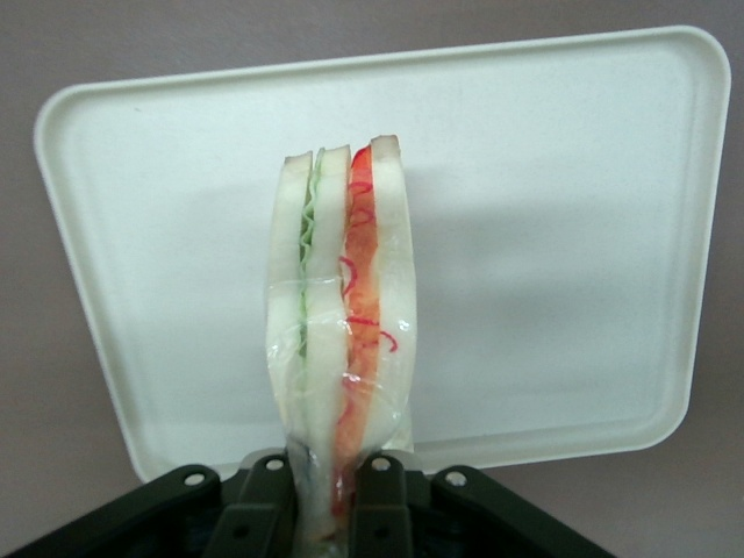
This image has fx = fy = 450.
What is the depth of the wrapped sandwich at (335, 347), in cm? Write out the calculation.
True size ≈ 4.7 cm
Edges: (265, 347), (415, 347)
Apparent size = 415 - 265 = 150 px
Depth = focal length × true size / apparent size = 450 × 4.7 / 150 = 14.1 cm
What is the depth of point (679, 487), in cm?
33.9
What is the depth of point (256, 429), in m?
0.309
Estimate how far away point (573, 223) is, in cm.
27.5
